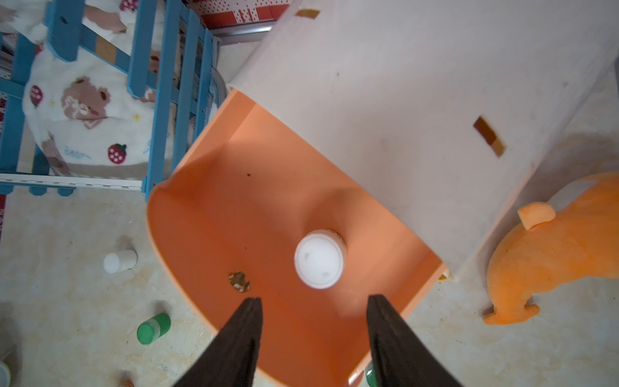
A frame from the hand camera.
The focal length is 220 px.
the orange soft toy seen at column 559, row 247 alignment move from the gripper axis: Right: 0.275 metres and down: 0.074 metres.
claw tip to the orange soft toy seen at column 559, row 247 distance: 0.313 metres.
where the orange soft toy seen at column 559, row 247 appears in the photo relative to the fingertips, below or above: Above.
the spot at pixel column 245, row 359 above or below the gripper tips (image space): Below.
